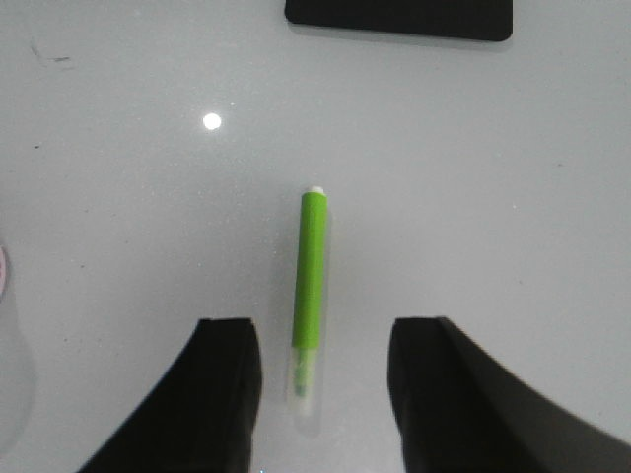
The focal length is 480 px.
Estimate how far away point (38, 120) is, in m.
0.331
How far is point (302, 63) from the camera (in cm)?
34.2
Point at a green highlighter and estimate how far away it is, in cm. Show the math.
Pixel: (310, 275)
Edges: (301, 413), (315, 187)
Apparent span = √((315 − 301)² + (413 − 187)²) = 226 px
Real span ≈ 13.5 cm
Distance from the camera = focal length × real span ÷ apparent span = 480 × 13.5 ÷ 226 = 28.7 cm
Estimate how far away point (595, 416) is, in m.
0.276
